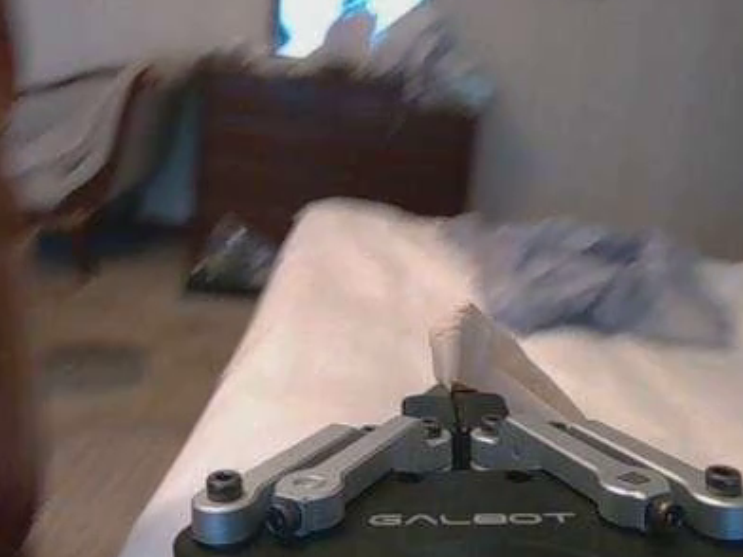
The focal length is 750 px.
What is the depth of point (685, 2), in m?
3.515
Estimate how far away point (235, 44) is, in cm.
333.6
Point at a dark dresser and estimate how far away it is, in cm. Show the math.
Location: (285, 141)
Edge pixels: (198, 155), (473, 158)
Size in the image = sqrt((473 - 198)**2 + (158 - 155)**2) = 275 px
Real size ~ 112.8 cm
Depth = focal length * real size / size in the image = 750 * 112.8 / 275 = 307.6 cm
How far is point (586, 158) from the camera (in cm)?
366.0
